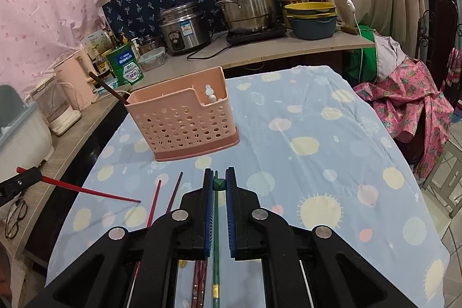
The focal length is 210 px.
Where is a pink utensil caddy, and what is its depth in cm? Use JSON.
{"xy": [173, 113], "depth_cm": 35.0}
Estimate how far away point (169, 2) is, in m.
1.107
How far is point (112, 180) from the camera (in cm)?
40.8
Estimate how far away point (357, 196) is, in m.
0.241
